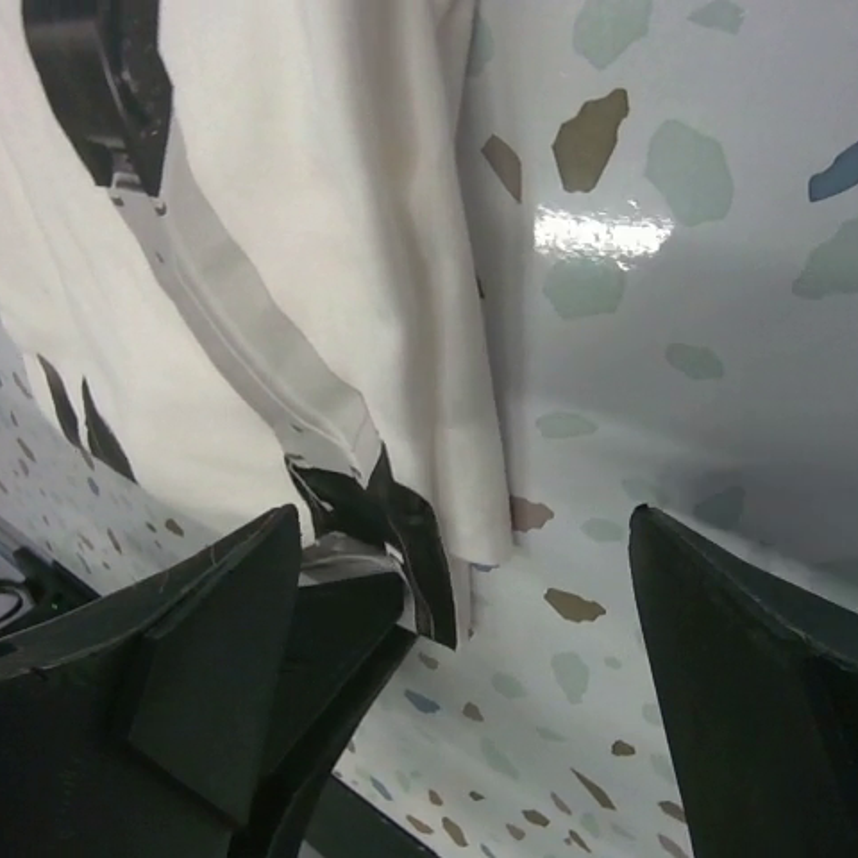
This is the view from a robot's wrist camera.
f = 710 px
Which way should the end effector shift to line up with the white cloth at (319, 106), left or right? Left, no doubt.
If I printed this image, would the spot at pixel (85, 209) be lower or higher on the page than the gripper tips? The spot at pixel (85, 209) is higher in the image.
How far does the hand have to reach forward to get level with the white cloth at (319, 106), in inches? Roughly 1.7 inches.
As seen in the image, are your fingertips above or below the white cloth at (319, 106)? In the image, the fingertips are below the white cloth at (319, 106).
